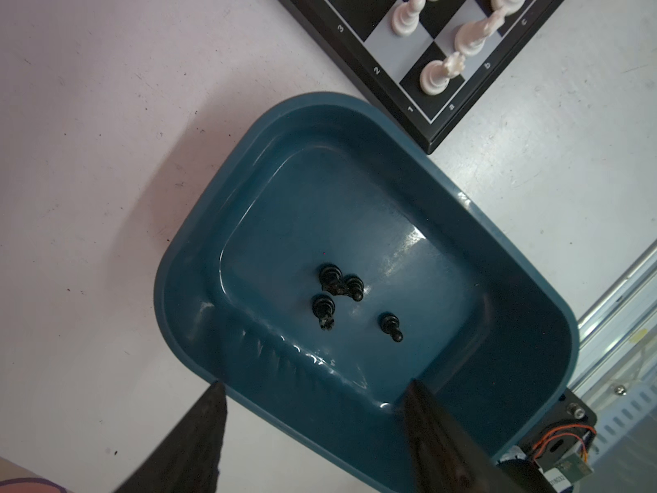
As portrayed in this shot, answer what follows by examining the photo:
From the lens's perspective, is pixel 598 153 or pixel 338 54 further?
pixel 598 153

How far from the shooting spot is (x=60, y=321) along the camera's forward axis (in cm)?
20.1

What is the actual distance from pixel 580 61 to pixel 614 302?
7.62 inches

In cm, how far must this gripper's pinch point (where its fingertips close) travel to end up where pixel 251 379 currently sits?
9.2

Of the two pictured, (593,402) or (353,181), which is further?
(593,402)

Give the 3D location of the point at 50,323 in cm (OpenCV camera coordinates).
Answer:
(-21.5, 5.6, 20.0)

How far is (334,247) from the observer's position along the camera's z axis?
0.212m

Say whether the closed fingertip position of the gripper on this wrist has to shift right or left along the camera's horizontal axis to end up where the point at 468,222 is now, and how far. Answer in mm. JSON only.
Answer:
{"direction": "right", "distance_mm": 86}

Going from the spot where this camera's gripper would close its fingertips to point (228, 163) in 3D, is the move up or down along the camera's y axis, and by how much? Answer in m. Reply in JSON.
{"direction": "up", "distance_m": 0.087}

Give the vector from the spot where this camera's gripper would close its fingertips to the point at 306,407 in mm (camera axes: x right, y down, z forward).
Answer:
(-10, 53, 94)

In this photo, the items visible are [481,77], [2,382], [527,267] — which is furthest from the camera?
[2,382]

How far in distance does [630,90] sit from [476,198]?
13.4 centimetres

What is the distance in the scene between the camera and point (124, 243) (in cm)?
19.4

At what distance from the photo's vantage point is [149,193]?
7.43 inches

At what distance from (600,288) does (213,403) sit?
1.058 ft

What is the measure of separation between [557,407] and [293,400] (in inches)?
9.91

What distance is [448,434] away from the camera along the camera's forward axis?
0.232 feet

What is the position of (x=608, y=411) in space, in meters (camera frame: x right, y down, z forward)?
(0.269, 0.149, 0.284)

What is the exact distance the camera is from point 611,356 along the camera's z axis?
27.1 cm

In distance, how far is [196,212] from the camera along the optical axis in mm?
134

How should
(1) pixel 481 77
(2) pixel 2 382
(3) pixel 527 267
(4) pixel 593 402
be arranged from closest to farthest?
(3) pixel 527 267, (1) pixel 481 77, (2) pixel 2 382, (4) pixel 593 402

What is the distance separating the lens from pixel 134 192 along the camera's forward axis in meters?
0.187

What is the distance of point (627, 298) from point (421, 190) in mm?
238

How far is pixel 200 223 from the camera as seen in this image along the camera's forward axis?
14.2cm

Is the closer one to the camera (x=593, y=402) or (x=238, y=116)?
(x=238, y=116)

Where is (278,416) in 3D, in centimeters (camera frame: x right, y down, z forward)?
(-3.1, 9.6, 16.6)

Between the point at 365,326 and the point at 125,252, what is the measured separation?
194 millimetres
